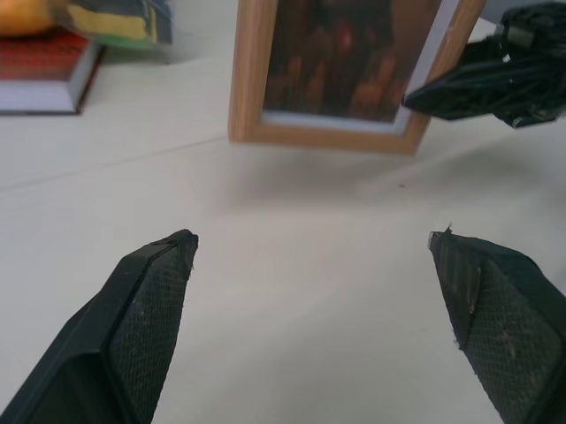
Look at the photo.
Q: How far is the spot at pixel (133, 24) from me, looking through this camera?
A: around 333 millimetres
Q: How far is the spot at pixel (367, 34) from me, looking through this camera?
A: around 179 millimetres
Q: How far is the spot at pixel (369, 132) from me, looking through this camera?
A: around 213 millimetres
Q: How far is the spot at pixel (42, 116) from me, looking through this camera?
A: around 284 millimetres
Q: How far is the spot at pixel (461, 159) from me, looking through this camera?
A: around 291 millimetres
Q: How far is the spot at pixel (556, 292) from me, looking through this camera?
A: around 63 millimetres
